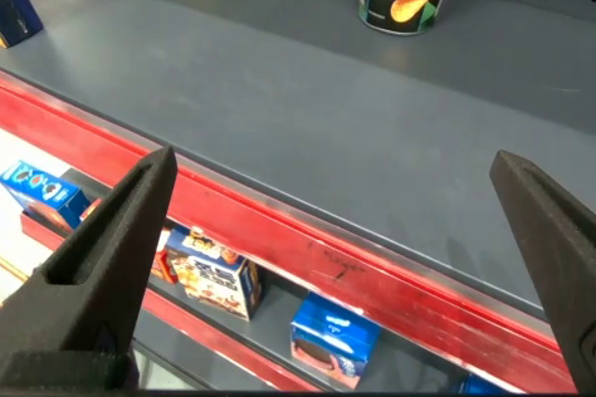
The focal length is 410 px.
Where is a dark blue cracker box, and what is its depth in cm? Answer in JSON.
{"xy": [336, 336], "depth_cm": 47.8}
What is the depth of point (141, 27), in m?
0.36
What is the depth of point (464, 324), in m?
0.23
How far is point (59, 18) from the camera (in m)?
0.37
